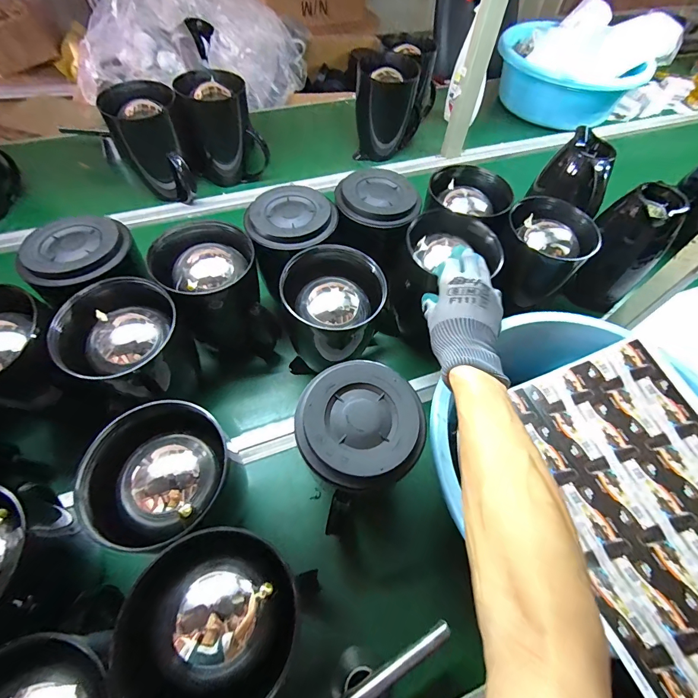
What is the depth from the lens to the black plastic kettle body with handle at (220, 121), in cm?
77.0
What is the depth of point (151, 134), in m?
0.654
